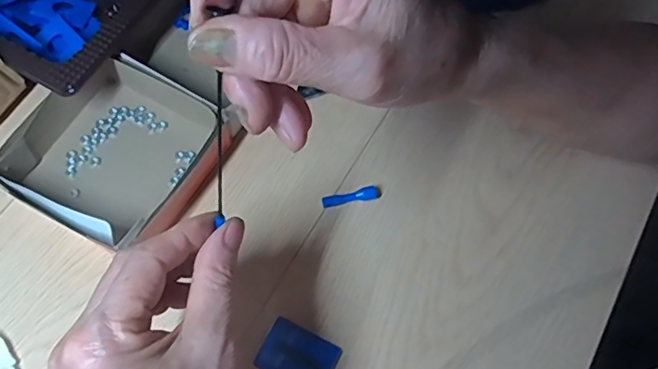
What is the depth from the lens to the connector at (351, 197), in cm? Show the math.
Edges: (321, 205), (381, 190)
Actual size across the line of sight ≈ 4.3 cm
Apparent size = √((381 − 321)² + (205 − 190)²) = 62 px
Focal length ≈ 540 px
Depth = focal length × actual size / apparent size = 540 × 4.3 / 62 = 37.5 cm
